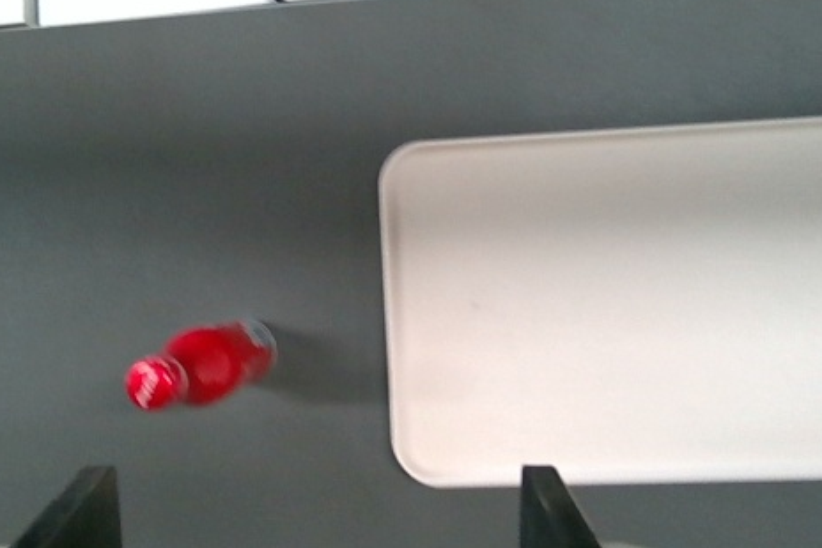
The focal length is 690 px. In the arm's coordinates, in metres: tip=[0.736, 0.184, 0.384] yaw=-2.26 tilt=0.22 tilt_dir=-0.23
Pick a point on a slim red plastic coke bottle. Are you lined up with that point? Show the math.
Slim red plastic coke bottle: pixel (208, 362)
Spot straight below the gripper: (395, 343)
Offset right in the image ≈ -0.112 m
Offset up in the image ≈ -0.001 m
Image right, in the arm's axes = (cos(yaw), sin(yaw)) = (cos(-2.26), sin(-2.26)) = (-0.636, -0.772)
Image up, in the arm's axes = (-sin(yaw), cos(yaw)) = (0.772, -0.636)
Move = offset right · image right + offset up · image up = -0.112 · (-0.636, -0.772) + (-0.001) · (0.772, -0.636) = (0.070, 0.087) m
Goal = tip + move = (0.736, 0.184) + (0.070, 0.087) = (0.806, 0.271) m
Distance to move = √(0.070² + 0.087²) = 0.112 m
Lined up (within 0.02 m)? 0.112 ≥ 0.02, so no
